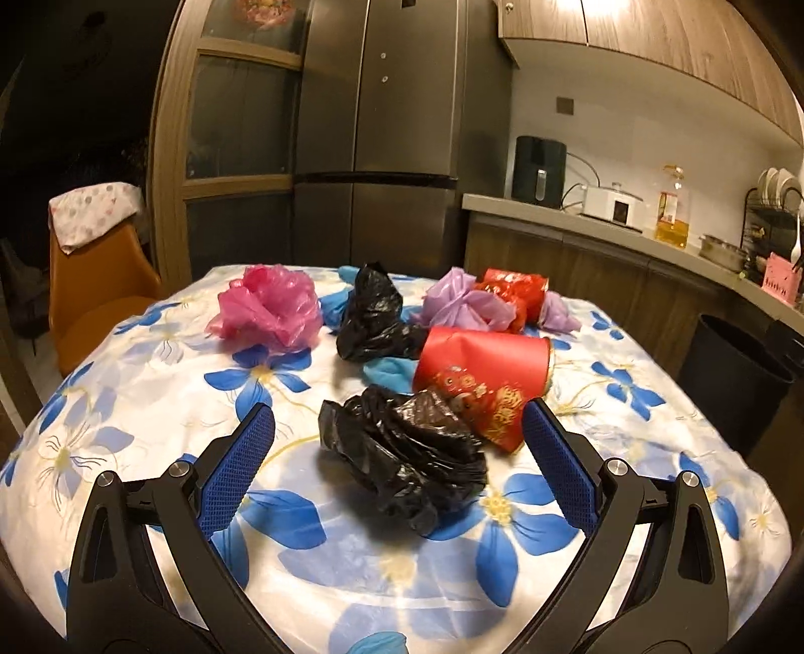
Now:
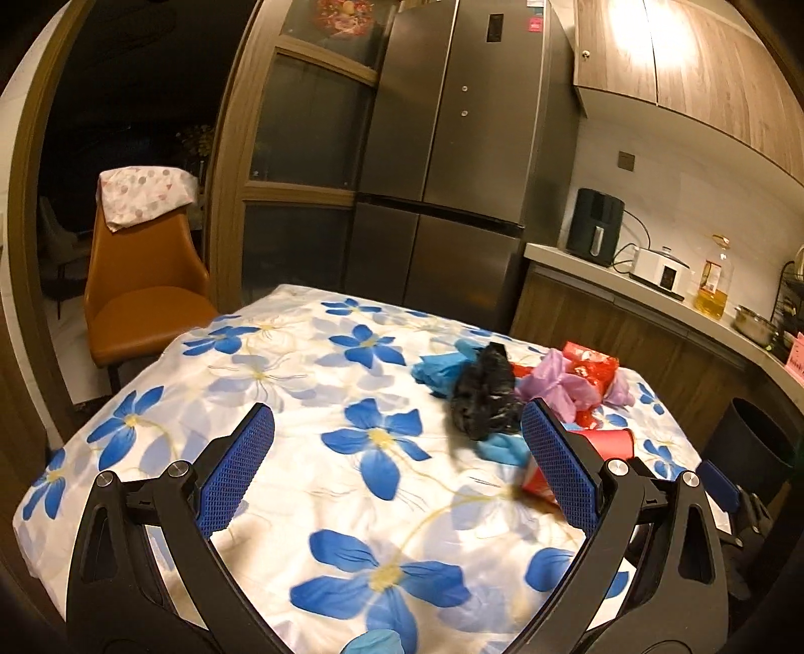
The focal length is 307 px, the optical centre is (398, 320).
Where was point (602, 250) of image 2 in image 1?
[548, 193]
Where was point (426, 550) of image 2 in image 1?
[281, 478]
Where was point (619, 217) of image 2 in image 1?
[562, 159]
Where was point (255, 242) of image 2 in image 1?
[200, 239]
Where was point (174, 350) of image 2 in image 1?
[109, 335]
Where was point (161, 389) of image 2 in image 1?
[91, 363]
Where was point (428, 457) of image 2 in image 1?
[308, 387]
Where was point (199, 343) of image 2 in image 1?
[129, 324]
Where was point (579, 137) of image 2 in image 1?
[514, 89]
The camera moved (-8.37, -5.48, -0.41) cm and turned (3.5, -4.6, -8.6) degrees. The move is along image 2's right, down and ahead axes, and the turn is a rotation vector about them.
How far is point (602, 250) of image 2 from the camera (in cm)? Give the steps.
Match in image 1: (548, 193)
Lens distortion: too large to triangulate
Depth by eye ≈ 99.3 cm
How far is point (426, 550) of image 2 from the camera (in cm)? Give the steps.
Match in image 1: (281, 478)
Lens distortion: too large to triangulate
Depth by eye ≈ 14.9 cm
